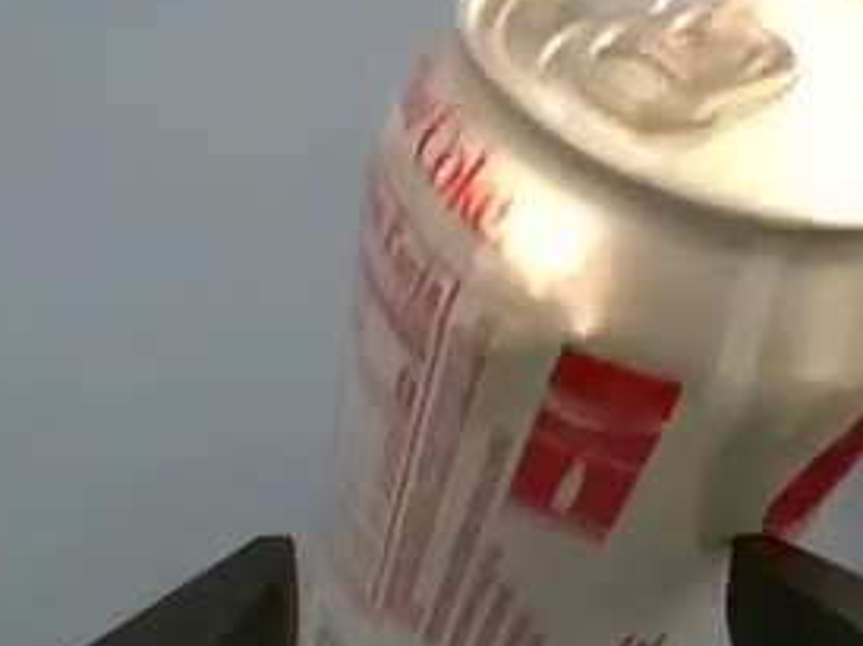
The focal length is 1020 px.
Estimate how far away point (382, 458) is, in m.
0.129
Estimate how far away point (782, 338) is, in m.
0.099
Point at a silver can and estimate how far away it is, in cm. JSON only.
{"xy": [647, 348], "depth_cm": 10.1}
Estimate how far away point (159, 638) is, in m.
0.079
